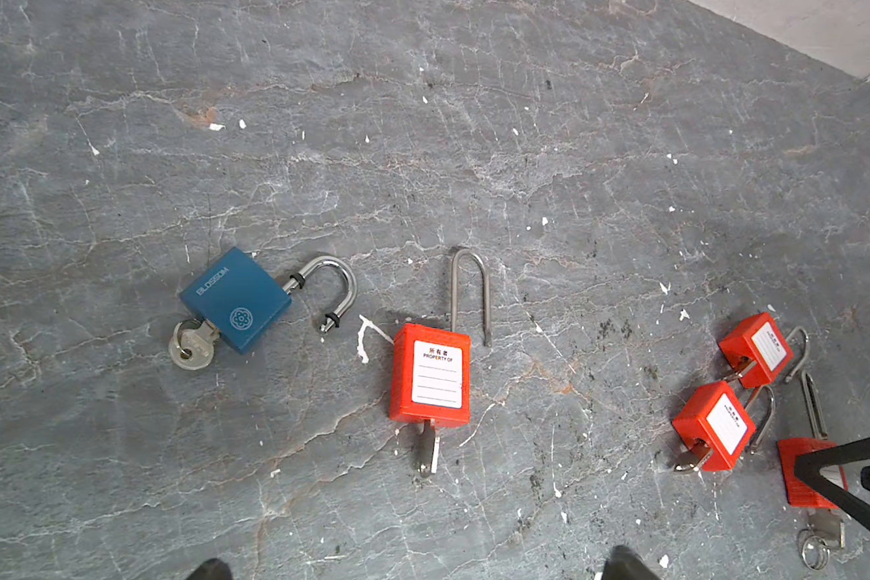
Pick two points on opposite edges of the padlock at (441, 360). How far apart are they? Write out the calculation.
True span: about 4.1 cm
Endpoints: (394, 347), (469, 368)
Apparent span = sqrt((469 - 394)^2 + (368 - 347)^2) = 78 px
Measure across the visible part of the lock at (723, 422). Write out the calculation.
True span: about 5.7 cm
Endpoints: (723, 380), (723, 471)
Apparent span = 471 - 380 = 91 px
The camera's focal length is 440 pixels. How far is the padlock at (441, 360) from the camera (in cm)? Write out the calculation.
Distance from the camera = focal length * true span / apparent span = 440 * 4.1 / 78 = 23.1 cm
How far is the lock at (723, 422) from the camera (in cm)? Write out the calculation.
Distance from the camera = focal length * true span / apparent span = 440 * 5.7 / 91 = 27.6 cm
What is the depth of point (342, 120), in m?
0.27
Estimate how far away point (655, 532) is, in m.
0.28
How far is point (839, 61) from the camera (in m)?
0.59
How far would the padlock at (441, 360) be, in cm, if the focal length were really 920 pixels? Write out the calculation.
Distance from the camera = focal length * true span / apparent span = 920 * 4.1 / 78 = 48.4 cm
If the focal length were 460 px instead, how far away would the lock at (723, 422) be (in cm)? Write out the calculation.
Distance from the camera = focal length * true span / apparent span = 460 * 5.7 / 91 = 28.8 cm
